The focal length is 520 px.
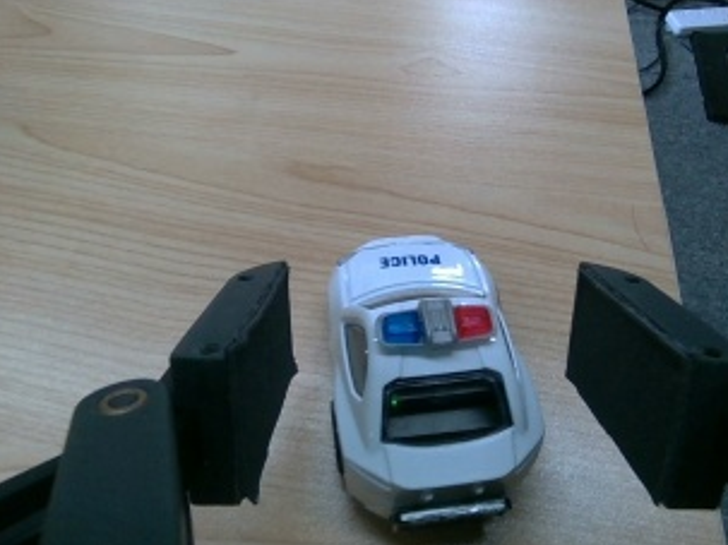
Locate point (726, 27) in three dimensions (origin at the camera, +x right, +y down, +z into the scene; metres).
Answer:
(0.896, -0.605, 1.241)

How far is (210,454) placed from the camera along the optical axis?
0.072m

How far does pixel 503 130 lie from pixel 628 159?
0.042 meters

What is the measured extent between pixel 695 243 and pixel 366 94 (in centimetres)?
95.6

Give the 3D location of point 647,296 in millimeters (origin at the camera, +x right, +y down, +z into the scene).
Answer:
(46, 4, 83)

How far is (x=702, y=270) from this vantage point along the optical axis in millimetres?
896

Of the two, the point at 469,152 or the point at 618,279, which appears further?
the point at 469,152

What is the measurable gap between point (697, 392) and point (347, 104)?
145 mm

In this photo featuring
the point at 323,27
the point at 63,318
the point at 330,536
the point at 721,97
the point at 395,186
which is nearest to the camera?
the point at 330,536

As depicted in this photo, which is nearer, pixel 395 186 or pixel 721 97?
pixel 395 186

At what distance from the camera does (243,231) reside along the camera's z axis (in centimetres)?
15.3

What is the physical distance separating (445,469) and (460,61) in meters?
0.155

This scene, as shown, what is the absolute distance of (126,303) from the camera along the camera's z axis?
14.0 centimetres

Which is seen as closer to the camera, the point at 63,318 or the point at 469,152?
the point at 63,318

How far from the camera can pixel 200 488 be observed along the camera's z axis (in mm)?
73

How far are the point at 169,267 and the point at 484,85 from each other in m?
0.125

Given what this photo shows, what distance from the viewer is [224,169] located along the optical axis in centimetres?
16.5

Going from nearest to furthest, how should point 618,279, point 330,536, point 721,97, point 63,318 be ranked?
point 618,279, point 330,536, point 63,318, point 721,97

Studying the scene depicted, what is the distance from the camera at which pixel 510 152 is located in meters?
0.169

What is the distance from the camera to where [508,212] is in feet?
0.512

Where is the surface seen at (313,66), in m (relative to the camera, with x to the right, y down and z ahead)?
(-0.018, -0.076, 0.192)

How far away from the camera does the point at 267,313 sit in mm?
86

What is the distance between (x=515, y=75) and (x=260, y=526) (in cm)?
16.8
